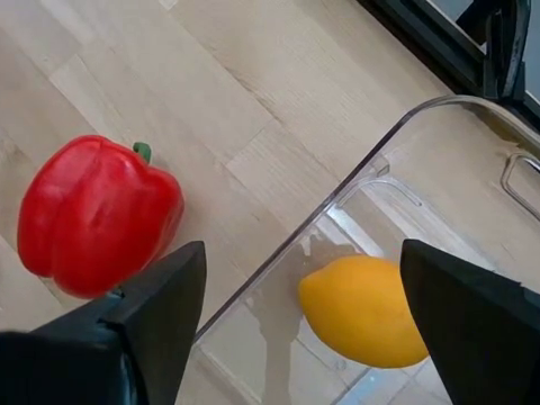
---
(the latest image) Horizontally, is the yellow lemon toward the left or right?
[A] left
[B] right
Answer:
[B] right
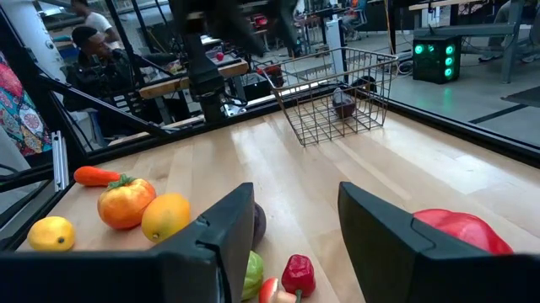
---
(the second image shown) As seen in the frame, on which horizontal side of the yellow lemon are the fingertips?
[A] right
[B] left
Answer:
[A] right
